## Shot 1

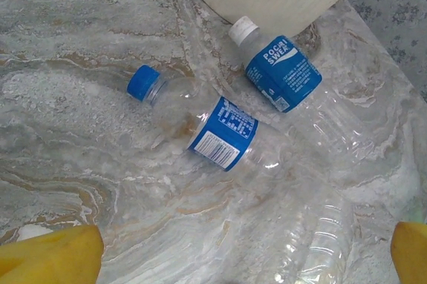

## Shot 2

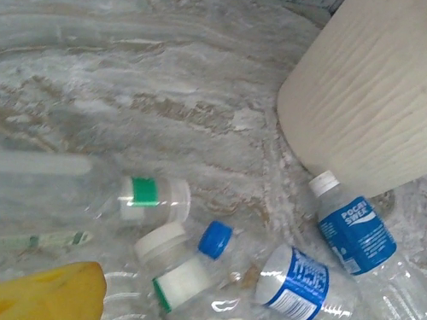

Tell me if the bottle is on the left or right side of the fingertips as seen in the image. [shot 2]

left

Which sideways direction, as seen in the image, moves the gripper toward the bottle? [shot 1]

right

